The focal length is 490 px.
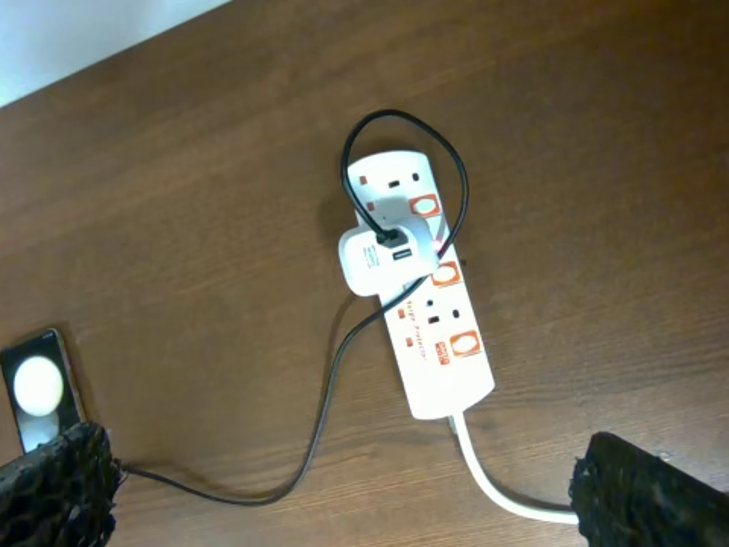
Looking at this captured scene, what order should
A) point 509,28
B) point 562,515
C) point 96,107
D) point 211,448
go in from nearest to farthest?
point 562,515 < point 509,28 < point 211,448 < point 96,107

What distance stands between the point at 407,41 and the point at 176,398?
36.9 cm

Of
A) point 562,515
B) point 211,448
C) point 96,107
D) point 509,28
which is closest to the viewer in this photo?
point 562,515

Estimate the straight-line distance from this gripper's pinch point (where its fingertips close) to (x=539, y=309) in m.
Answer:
0.320

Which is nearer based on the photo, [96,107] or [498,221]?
[498,221]

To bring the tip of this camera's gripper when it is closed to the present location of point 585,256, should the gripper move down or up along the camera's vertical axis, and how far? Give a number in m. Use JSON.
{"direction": "up", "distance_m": 0.048}

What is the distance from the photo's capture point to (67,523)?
0.080 meters

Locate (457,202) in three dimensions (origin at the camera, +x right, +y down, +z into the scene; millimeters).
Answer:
(75, -57, 399)

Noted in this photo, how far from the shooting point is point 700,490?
0.070 meters

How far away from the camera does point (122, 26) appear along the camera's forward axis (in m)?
0.435

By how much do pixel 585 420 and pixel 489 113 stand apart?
24.9 cm

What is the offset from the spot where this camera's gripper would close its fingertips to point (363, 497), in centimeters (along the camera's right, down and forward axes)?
(0.2, 14.8, 30.6)

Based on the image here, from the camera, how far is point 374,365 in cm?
40.5

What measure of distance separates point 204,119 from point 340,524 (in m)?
0.373

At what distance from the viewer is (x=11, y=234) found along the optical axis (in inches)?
18.91

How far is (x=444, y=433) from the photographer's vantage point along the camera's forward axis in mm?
392

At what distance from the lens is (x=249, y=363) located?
0.425m

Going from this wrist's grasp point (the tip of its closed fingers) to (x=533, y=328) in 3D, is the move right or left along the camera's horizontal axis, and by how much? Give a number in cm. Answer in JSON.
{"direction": "right", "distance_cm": 13.3}

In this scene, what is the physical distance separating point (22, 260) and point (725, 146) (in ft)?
2.032

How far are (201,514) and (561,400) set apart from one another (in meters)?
0.317

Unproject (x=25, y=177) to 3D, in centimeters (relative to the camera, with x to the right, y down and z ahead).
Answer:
(-34.0, -9.7, 48.1)

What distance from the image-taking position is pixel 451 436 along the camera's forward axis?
0.391m

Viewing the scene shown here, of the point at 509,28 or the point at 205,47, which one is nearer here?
the point at 509,28

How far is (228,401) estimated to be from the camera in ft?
1.400

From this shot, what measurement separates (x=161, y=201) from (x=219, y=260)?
82 millimetres

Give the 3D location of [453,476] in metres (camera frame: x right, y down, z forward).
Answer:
(0.070, 0.159, 0.389)

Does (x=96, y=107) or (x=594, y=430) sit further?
(x=96, y=107)
